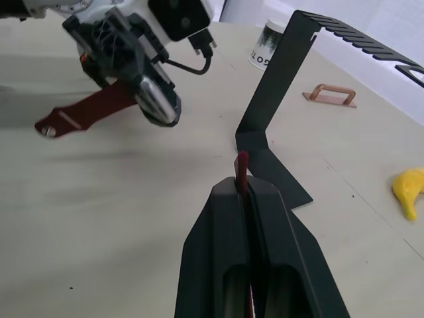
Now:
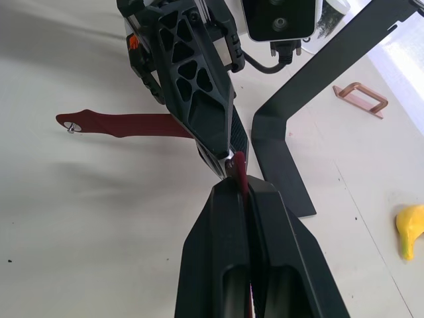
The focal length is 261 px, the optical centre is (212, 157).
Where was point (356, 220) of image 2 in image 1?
[353, 197]
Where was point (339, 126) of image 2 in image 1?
[316, 124]
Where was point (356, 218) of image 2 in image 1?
[353, 196]
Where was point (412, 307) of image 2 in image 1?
out of view
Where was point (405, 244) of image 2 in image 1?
[406, 207]
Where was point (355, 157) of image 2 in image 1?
[338, 145]
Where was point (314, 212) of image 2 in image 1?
[310, 200]
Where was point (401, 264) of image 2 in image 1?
[408, 225]
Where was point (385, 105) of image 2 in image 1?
[353, 95]
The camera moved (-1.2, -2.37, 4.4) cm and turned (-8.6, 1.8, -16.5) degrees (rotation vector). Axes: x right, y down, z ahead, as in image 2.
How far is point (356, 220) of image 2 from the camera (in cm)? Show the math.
Match in image 1: (353, 197)
Lens distortion: small
Corrected for the turn = (353, 197) rotated by (8.6, -1.8, 16.5) degrees = (329, 193)
Shift in x = 329 - 356 = -27 px
Pixels from centre = 329 - 212 = 117 px
Depth = (focal length · move right - pixels from centre · move ahead) / shift = (261 · (-1.2) - 117 · 4.4) / (-27) = (-313.2 - 514.8) / (-27) = -828 / (-27) = 30.7 cm
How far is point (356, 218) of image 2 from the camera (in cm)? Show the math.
Match in image 1: (353, 196)
Lens distortion: small
Corrected for the turn = (353, 196) rotated by (8.6, -1.8, 16.5) degrees = (329, 193)
Shift in x = 329 - 356 = -27 px
Pixels from centre = 329 - 212 = 117 px
Depth = (focal length · move right - pixels from centre · move ahead) / shift = (261 · (-1.2) - 117 · 4.4) / (-27) = (-313.2 - 514.8) / (-27) = -828 / (-27) = 30.7 cm
